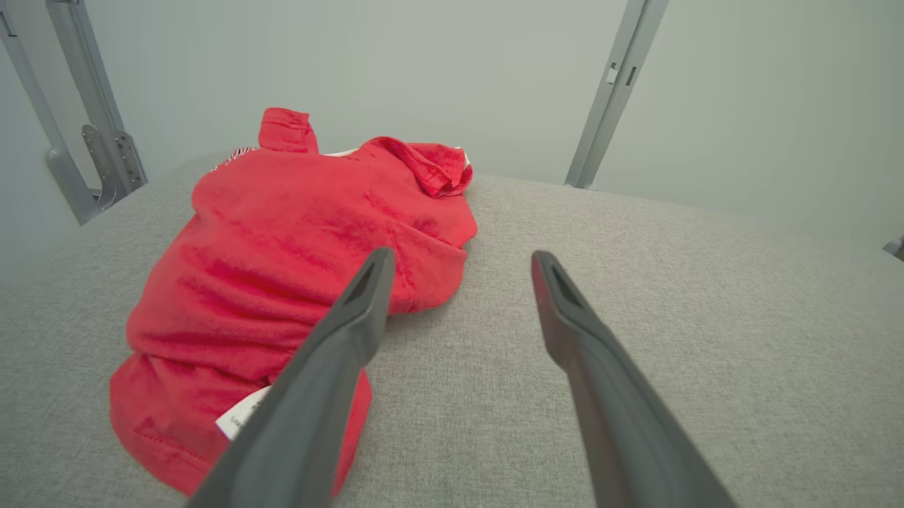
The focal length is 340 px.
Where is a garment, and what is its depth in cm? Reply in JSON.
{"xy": [283, 283], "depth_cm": 17.1}
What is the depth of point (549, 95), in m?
0.661
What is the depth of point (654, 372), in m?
0.224
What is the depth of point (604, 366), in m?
0.068
